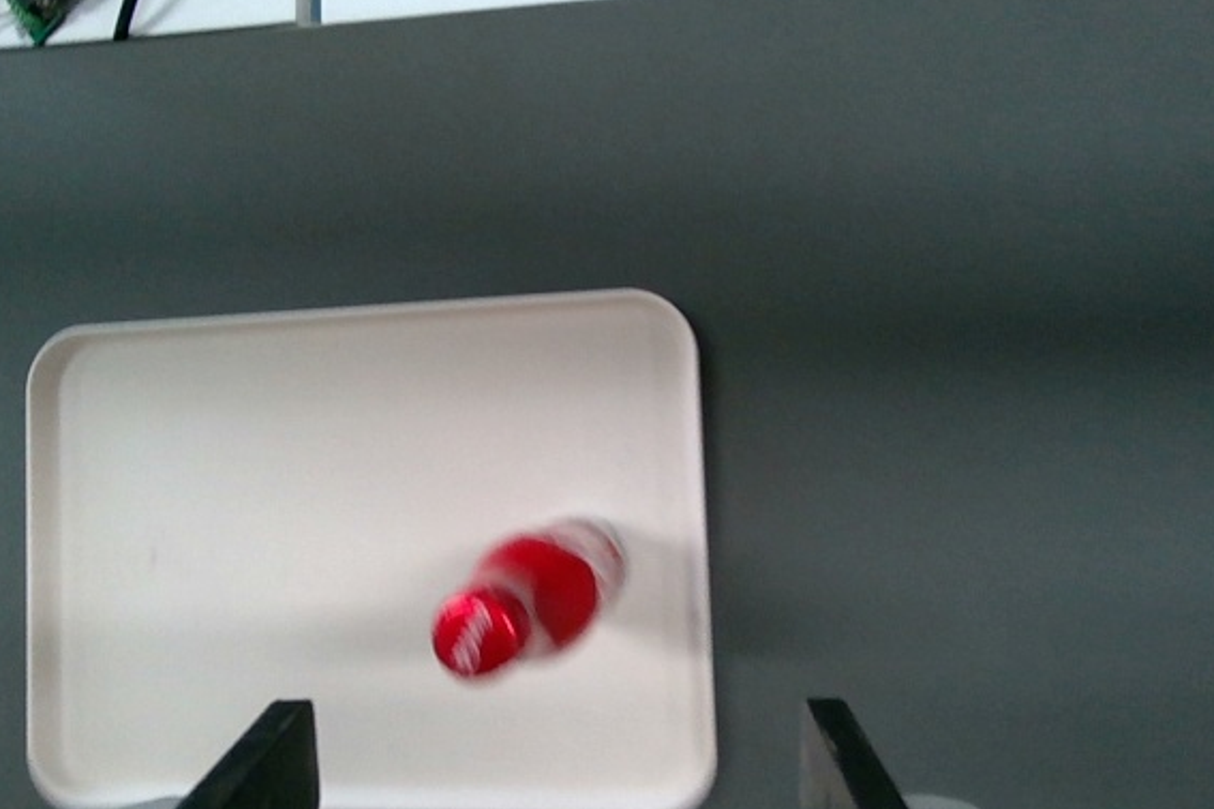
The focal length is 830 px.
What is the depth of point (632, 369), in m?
0.43
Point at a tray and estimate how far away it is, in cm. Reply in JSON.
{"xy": [168, 519], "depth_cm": 45.4}
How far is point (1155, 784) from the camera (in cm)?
39.0
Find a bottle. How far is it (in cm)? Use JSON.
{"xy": [519, 602], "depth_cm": 27.0}
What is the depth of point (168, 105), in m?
0.47
